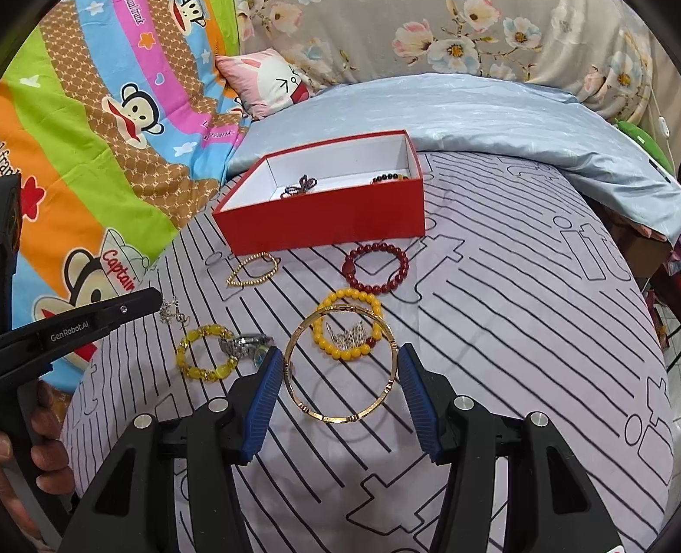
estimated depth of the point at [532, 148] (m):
0.338
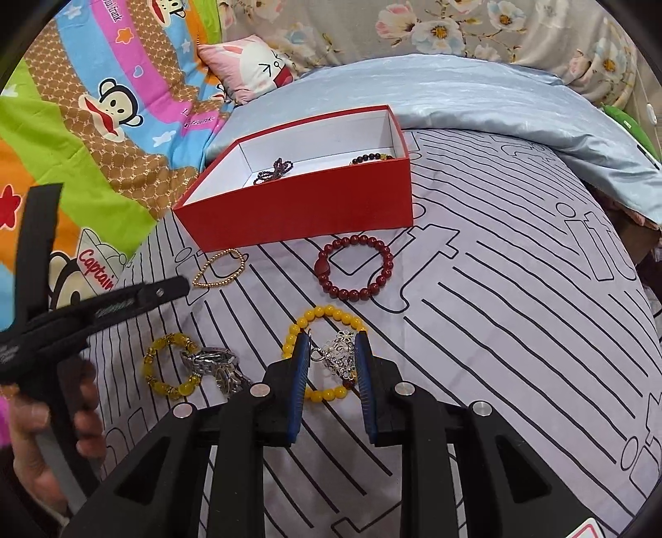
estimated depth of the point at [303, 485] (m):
0.110
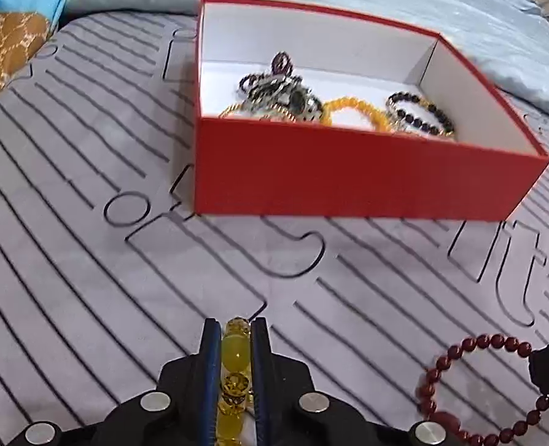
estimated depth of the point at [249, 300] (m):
0.178
